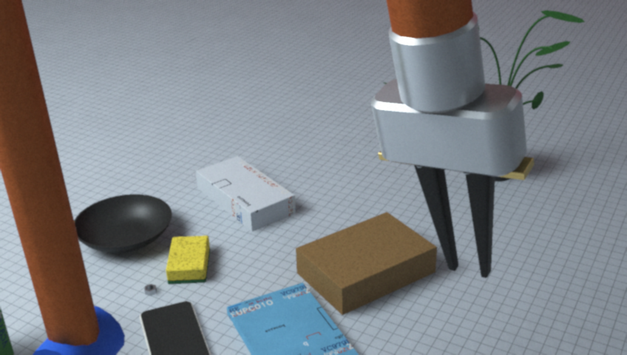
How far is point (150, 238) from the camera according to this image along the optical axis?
117.7cm

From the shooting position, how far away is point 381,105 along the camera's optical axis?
1.618ft

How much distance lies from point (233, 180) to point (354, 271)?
348 millimetres

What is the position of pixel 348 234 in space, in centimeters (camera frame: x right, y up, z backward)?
(5.3, -8.6, -115.2)

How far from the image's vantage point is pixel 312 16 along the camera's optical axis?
2.223m

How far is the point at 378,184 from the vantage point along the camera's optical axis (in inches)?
54.03

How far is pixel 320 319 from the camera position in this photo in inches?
40.75

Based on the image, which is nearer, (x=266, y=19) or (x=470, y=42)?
(x=470, y=42)

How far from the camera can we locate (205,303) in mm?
1092

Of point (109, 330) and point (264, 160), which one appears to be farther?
point (264, 160)

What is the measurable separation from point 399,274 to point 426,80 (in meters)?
0.676

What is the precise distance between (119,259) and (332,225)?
347 millimetres

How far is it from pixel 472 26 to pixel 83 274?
1.490 ft

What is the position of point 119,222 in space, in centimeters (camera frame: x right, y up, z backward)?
(-32.7, -7.5, -127.6)

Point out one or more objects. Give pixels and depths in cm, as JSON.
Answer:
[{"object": "bowl", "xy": [123, 222], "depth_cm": 127.6}, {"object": "box", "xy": [365, 262], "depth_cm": 108.9}]

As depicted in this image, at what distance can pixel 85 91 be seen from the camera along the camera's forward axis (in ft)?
5.842

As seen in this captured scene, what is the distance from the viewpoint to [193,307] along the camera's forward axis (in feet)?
3.524

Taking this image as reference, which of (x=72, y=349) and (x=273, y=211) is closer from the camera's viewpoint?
(x=72, y=349)
